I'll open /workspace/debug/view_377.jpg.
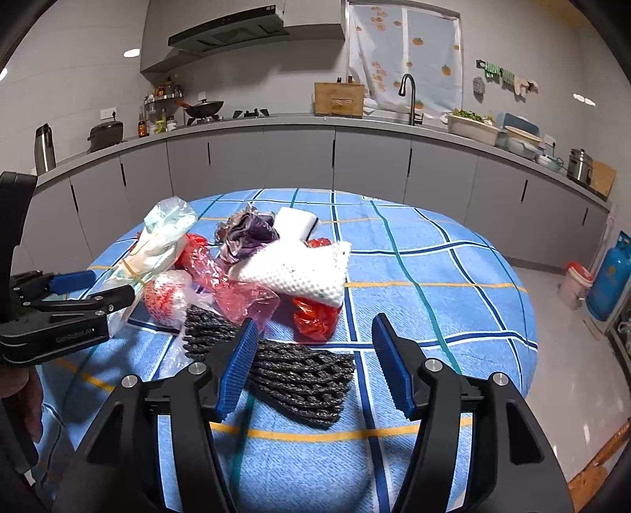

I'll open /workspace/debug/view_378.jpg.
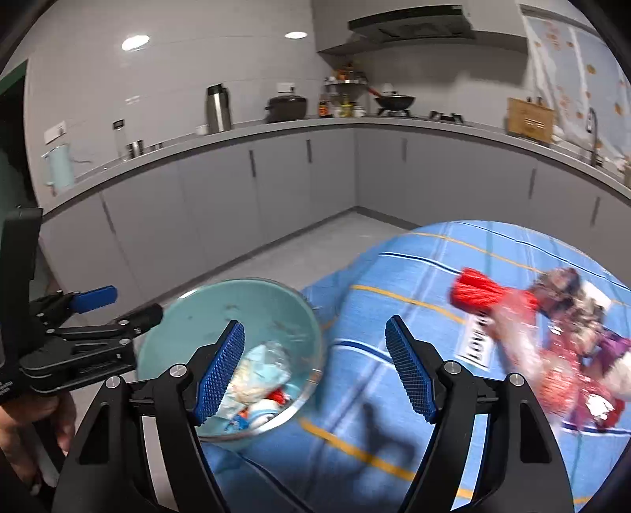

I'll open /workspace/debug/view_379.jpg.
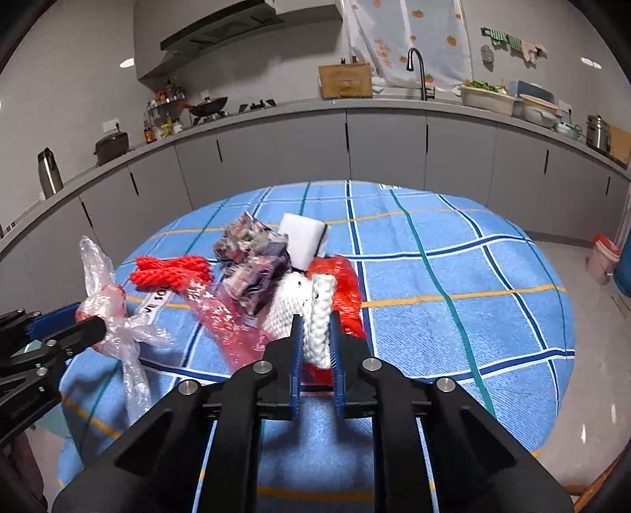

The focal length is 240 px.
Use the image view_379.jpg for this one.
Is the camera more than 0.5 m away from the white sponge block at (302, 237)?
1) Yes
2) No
2
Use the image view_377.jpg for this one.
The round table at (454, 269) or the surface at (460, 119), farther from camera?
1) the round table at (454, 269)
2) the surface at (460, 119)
2
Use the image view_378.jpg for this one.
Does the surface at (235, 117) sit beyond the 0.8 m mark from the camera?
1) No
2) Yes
2
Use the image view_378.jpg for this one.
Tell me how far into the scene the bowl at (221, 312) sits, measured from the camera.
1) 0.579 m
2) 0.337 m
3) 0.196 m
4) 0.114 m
2
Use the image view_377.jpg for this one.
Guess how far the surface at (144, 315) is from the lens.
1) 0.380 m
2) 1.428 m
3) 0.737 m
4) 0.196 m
4
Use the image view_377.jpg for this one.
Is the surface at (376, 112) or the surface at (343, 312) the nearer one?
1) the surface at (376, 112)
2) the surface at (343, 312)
2
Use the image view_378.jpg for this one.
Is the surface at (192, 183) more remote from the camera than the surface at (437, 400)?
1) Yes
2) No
1
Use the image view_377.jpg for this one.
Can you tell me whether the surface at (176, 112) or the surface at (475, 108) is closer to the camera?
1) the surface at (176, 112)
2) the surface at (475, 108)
2
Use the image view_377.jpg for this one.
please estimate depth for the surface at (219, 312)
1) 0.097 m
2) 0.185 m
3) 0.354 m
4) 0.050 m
2
